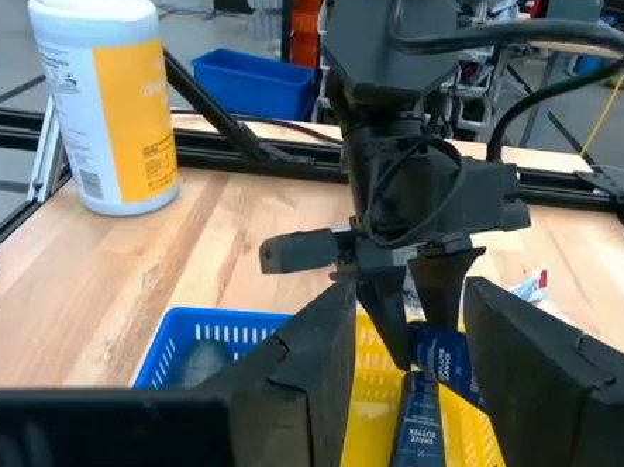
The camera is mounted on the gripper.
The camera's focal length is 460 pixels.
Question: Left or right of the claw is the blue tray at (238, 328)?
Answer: left

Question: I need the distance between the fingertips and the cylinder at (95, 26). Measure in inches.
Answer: 16.5

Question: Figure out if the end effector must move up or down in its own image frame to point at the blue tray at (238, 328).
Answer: down

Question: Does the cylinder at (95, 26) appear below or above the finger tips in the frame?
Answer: above

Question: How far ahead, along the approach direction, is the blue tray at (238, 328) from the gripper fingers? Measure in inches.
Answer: 7.6

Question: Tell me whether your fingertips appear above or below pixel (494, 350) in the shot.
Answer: above

